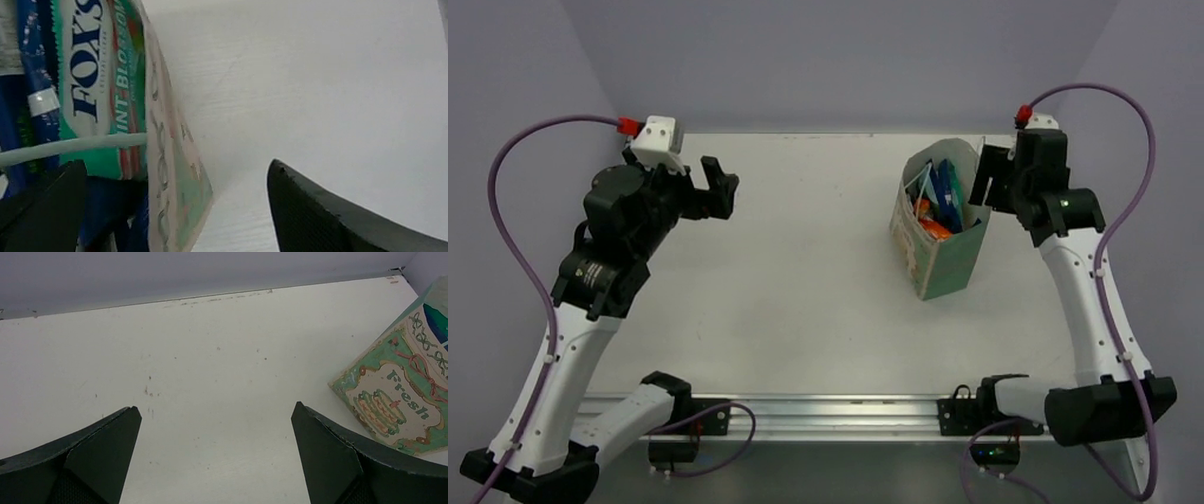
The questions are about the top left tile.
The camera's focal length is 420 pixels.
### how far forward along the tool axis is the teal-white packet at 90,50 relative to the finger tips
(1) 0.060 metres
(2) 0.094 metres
(2)

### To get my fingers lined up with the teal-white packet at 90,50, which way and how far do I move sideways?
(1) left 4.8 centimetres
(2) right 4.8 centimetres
(1)

